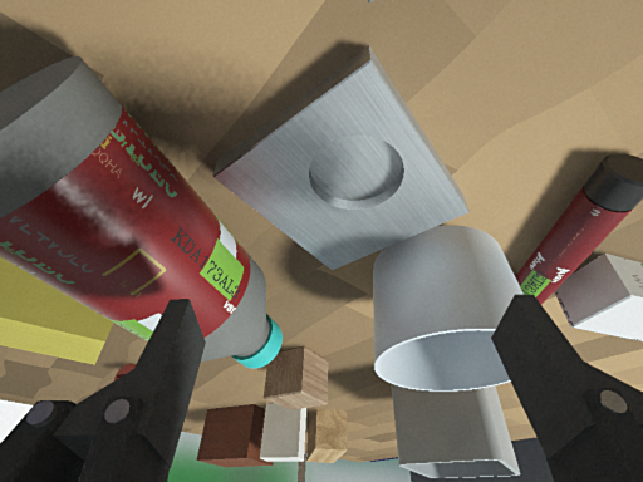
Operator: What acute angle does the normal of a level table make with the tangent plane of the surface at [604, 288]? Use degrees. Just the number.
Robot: 0
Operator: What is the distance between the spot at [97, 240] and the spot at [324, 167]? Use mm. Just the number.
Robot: 80
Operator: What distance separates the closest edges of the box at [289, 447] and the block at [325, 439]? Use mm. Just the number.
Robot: 15
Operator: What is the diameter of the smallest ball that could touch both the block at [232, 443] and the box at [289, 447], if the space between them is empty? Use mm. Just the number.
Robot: 11
